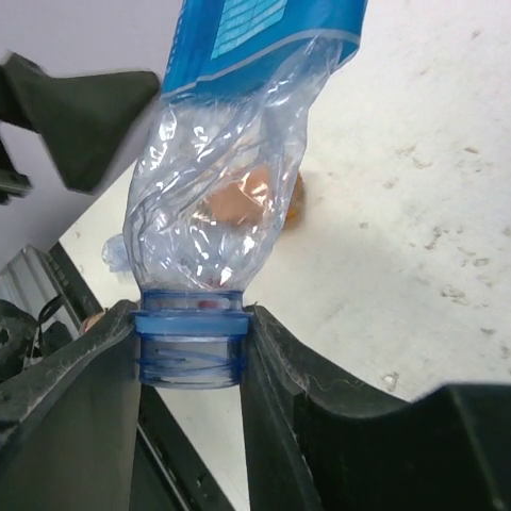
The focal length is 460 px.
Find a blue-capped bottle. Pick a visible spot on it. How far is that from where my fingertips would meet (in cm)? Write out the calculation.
Where the fingertips would meet: pixel (190, 311), depth ≈ 14.9 cm
Blue-capped bottle: pixel (261, 50), depth ≈ 12.6 cm
Forward = object depth - fingertip depth = 12.6 - 14.9 = -2.3 cm
Right of the fingertips ≈ 2.0 cm
Down from the fingertips ≈ -7.4 cm
Straight-line distance = √(forward² + right² + down²) = √((-2.3)² + 2.0² + (-7.4)²) = 8.0 cm
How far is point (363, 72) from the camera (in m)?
0.516
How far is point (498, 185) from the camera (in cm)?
36.4
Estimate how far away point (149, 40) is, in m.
0.644
